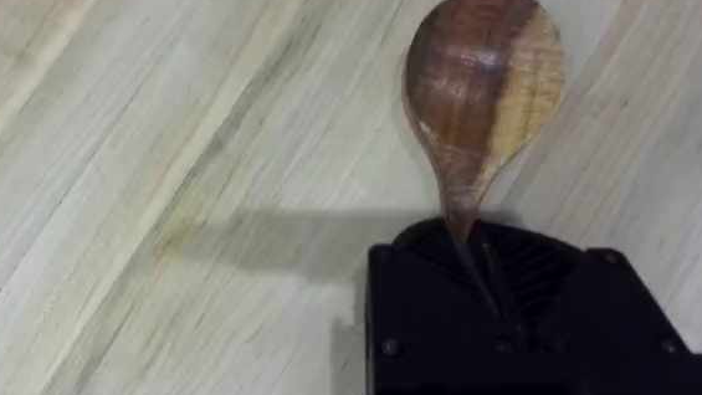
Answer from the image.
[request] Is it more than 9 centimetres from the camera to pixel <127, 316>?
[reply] yes
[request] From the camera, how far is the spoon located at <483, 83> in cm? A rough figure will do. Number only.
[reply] 19
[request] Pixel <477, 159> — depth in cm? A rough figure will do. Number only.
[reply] 19
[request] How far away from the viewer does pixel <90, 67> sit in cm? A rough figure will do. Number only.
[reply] 23
